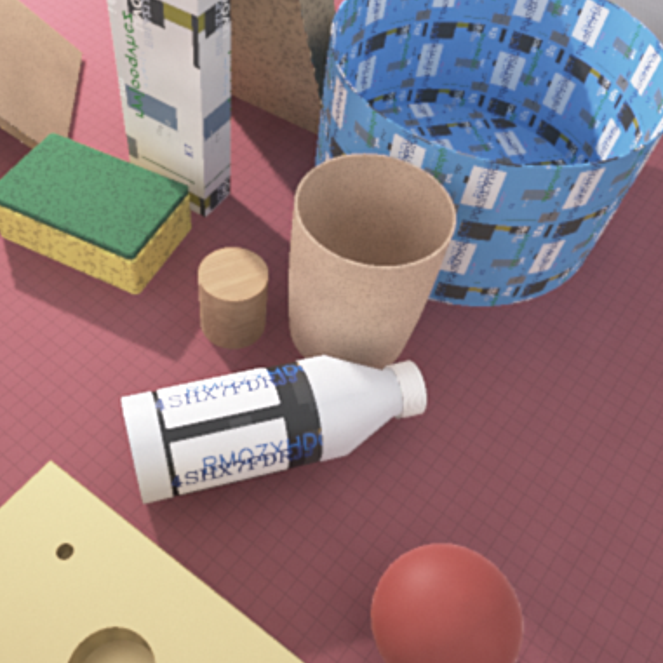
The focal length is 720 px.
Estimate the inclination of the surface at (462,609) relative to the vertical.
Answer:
about 81 degrees
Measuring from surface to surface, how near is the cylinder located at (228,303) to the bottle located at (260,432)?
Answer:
about 40 millimeters
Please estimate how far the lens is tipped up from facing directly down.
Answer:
about 37 degrees
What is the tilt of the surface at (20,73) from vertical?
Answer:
about 44 degrees
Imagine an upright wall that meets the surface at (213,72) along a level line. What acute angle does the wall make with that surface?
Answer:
about 0 degrees
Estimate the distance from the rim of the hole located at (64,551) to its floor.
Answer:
about 9 millimeters
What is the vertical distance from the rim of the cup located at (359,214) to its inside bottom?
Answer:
about 96 millimeters
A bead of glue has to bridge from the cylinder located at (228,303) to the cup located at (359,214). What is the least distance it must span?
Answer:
about 12 millimeters
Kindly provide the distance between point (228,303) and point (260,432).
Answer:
about 87 millimeters
